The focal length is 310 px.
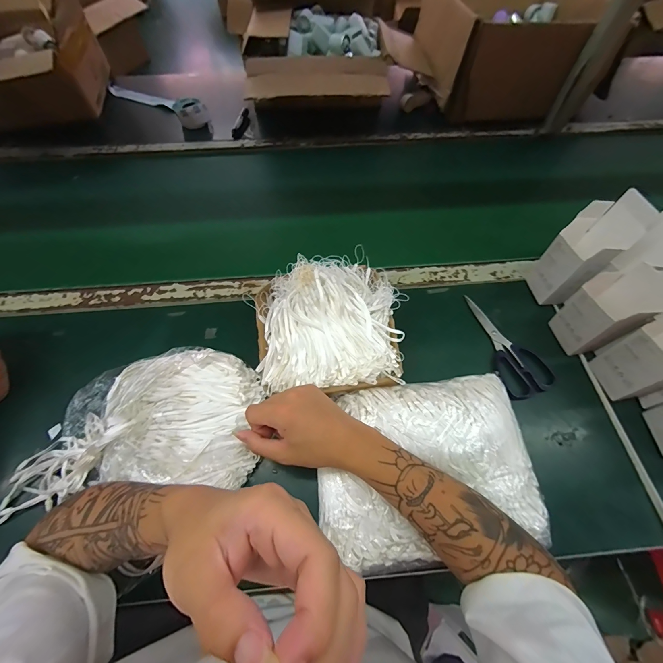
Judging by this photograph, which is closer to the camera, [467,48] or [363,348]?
[363,348]

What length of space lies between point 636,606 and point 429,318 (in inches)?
44.55

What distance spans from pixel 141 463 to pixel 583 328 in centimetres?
61.7

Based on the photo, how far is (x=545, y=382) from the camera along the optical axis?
1.494 ft

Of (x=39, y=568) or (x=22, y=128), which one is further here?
(x=22, y=128)

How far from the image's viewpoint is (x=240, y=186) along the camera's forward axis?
68.2 centimetres

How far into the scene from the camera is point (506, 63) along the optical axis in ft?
2.31

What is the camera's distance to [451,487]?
329mm

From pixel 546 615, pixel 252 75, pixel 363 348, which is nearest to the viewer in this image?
pixel 546 615

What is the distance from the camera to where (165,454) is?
39.1cm

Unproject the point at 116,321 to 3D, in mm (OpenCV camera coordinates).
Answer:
(-361, -17, 520)

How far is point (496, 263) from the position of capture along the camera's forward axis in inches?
22.82

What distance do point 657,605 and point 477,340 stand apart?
107.5 centimetres

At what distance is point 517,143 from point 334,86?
0.47 metres

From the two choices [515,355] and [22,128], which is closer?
[515,355]

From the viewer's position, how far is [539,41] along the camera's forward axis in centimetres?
67.8

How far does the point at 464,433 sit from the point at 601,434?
0.23 m

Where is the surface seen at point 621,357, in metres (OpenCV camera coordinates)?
(0.393, 0.036, 0.421)

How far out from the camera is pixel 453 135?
779 mm

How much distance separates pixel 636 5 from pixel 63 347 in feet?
3.85

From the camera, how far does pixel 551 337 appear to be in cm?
50.5

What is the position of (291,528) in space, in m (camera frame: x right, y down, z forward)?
(-0.019, 0.093, 0.146)

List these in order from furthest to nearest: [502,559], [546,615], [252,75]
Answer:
[252,75]
[502,559]
[546,615]
